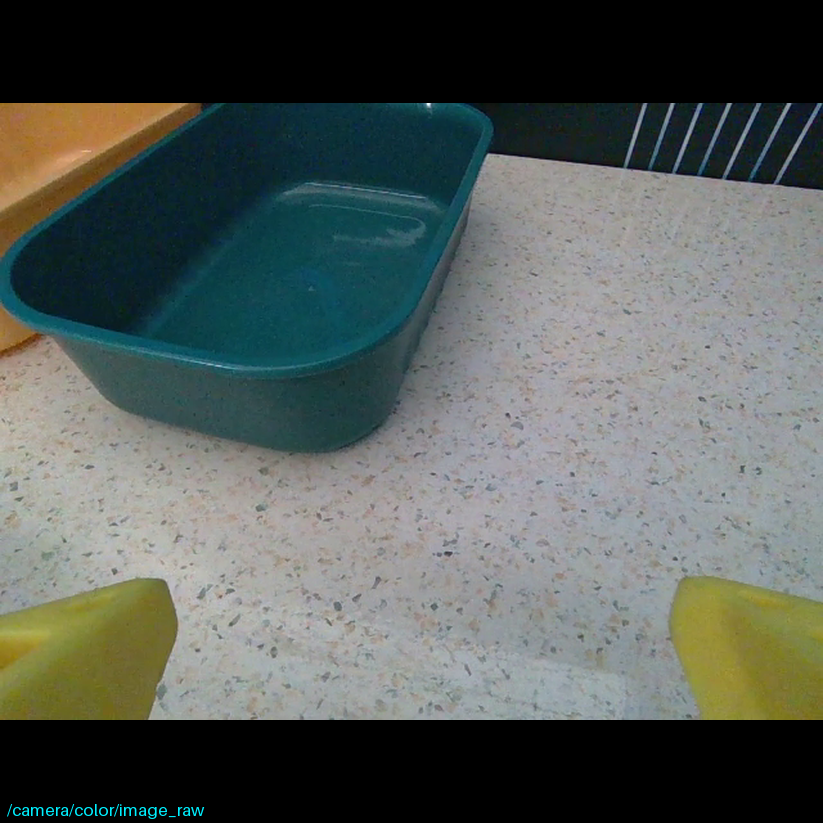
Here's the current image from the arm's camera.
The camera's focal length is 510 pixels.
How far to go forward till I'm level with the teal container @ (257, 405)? Approximately 3.7 inches.
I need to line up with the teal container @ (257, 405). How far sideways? 2.3 inches to the left.
